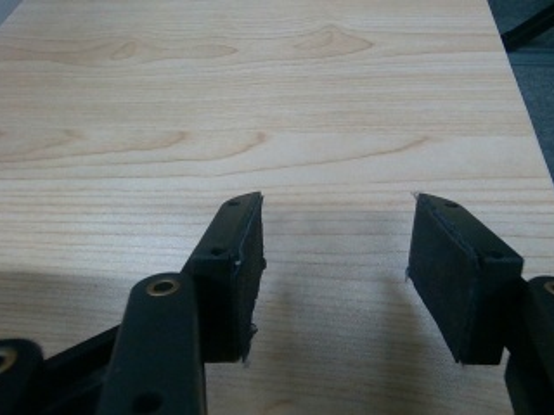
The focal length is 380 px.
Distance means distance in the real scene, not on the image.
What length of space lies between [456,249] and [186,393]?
0.06 meters

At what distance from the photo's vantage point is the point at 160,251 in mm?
132

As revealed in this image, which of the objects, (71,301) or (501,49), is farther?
(501,49)

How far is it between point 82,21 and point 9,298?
0.16 meters

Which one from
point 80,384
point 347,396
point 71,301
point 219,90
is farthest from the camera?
point 219,90

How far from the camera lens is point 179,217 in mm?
139

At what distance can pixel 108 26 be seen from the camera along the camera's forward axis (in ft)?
0.69

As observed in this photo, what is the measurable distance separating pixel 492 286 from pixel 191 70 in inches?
6.43

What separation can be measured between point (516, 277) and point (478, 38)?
0.15 m

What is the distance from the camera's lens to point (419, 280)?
11.2cm

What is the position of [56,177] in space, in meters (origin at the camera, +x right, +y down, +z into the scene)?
(-0.087, -0.012, 0.155)

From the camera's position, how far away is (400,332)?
109mm

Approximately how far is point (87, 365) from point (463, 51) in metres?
0.19

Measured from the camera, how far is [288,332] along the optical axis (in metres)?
0.11

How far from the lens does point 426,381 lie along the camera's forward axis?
0.10 meters

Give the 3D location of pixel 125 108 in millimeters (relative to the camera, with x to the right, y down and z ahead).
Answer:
(-68, -45, 173)

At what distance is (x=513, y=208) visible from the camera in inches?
4.96

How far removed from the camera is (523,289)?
0.07 meters

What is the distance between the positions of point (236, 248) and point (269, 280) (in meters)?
0.05

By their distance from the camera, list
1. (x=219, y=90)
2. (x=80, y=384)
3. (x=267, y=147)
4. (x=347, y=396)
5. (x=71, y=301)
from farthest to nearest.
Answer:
(x=219, y=90) → (x=267, y=147) → (x=71, y=301) → (x=347, y=396) → (x=80, y=384)

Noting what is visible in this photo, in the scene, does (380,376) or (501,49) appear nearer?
(380,376)

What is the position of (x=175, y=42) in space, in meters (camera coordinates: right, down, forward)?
(-0.052, -0.086, 0.197)

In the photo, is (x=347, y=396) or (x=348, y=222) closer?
(x=347, y=396)
